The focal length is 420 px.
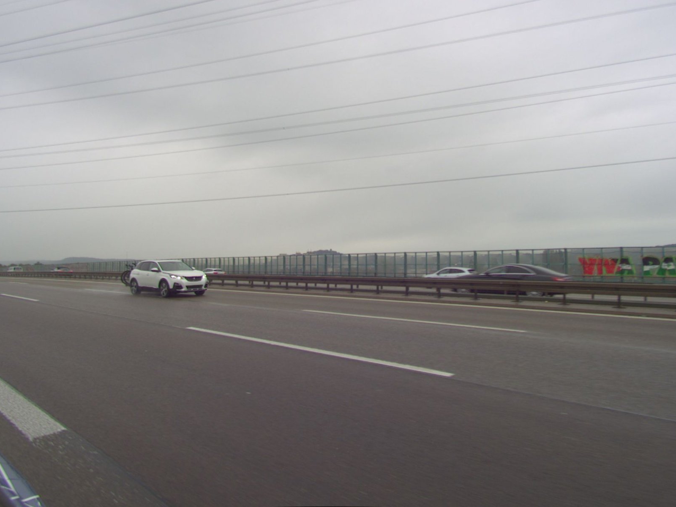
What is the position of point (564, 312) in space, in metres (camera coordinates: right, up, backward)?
(5.64, -1.41, -10.60)

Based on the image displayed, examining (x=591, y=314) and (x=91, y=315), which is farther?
(x=91, y=315)

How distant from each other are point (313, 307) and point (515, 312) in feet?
17.9

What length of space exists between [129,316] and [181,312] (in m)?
1.34

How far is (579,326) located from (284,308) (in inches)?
292

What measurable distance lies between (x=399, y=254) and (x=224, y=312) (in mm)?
29451

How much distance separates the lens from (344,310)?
1160 cm

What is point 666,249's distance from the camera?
26820 millimetres

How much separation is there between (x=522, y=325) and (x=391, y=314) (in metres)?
3.26

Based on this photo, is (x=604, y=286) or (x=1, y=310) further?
(x=1, y=310)

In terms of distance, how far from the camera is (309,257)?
47.0 meters

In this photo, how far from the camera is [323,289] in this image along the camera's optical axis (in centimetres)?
1906

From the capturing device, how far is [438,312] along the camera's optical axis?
11.1 m

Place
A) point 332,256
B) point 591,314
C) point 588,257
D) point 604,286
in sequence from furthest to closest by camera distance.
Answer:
point 332,256
point 588,257
point 604,286
point 591,314

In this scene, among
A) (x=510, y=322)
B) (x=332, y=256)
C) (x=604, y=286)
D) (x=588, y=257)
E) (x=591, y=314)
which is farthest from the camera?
(x=332, y=256)

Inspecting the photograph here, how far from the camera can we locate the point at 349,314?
10.8 meters

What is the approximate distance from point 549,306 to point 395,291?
6.09m

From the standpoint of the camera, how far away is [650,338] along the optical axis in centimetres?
714

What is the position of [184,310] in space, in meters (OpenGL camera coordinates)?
(-4.48, -1.63, -12.23)

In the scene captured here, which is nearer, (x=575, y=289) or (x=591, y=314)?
(x=591, y=314)

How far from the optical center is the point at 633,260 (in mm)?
27917

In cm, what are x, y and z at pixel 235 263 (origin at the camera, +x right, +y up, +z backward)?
(-1372, -129, -5655)

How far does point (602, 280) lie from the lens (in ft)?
44.1
